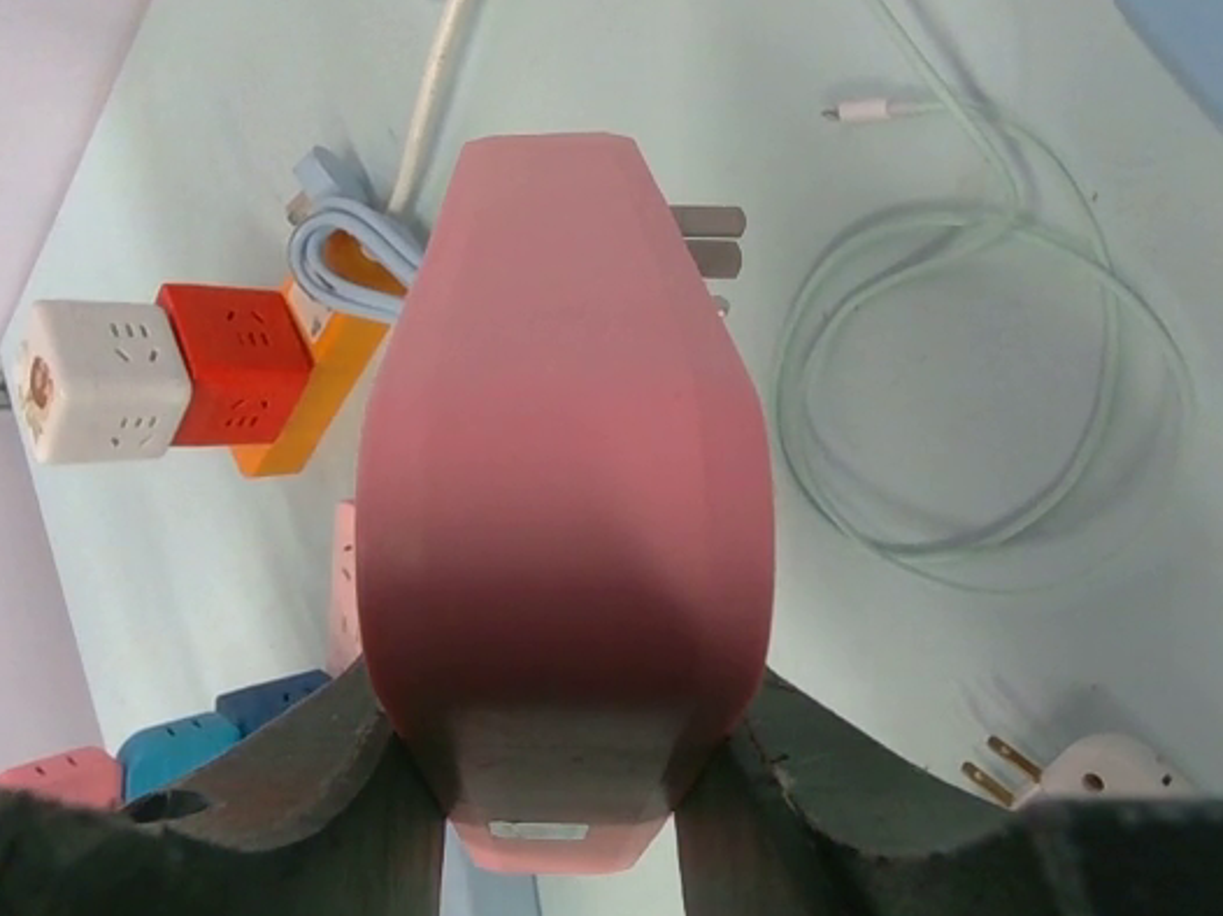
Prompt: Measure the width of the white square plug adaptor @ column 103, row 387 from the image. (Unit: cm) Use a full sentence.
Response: The white square plug adaptor @ column 103, row 387 measures 8.3 centimeters across.

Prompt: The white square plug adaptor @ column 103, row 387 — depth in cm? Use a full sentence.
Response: Seen from the camera, the white square plug adaptor @ column 103, row 387 lies at a depth of 42.8 centimeters.

